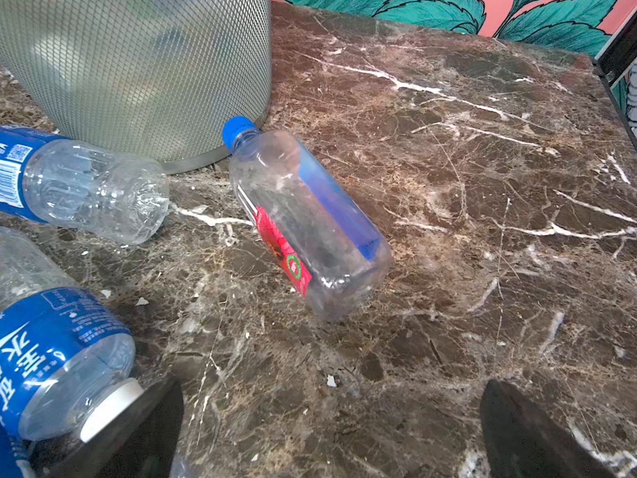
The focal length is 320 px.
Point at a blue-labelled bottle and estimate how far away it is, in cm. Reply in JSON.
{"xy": [328, 246], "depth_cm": 20.3}
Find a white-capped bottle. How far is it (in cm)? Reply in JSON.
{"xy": [40, 350], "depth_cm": 15.8}
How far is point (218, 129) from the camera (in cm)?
29.0
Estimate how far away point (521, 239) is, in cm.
29.3
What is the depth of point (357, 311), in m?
0.247
